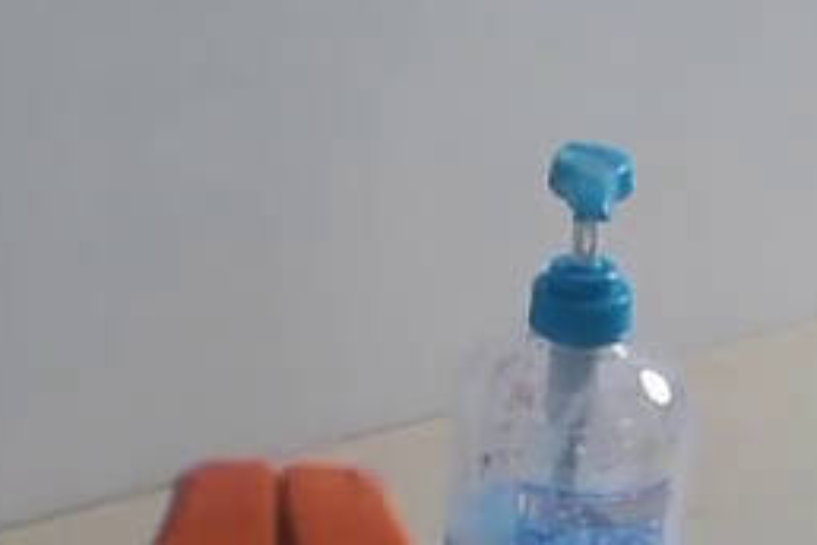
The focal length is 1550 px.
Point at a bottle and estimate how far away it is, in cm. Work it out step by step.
Pixel: (574, 423)
Edges: (456, 450), (680, 474)
Span in the image = √((680 − 456)² + (474 − 450)²) = 225 px
Actual span ≈ 7.8 cm
Distance = focal length × actual span / span in the image = 1550 × 7.8 / 225 = 53.7 cm
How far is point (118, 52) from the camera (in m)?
0.714
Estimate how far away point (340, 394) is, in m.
0.848
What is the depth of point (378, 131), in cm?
79.9
